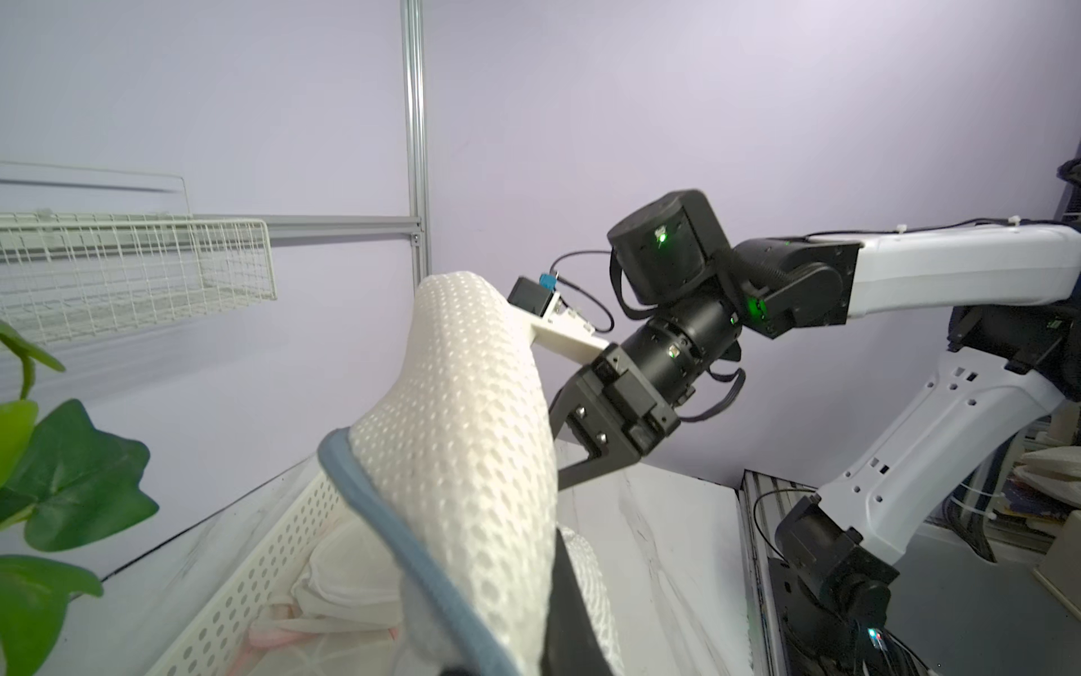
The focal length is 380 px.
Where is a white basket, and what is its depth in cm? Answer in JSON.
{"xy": [95, 273], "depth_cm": 40.5}
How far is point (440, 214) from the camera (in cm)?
83.3
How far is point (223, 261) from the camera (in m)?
0.513
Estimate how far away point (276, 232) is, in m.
0.564
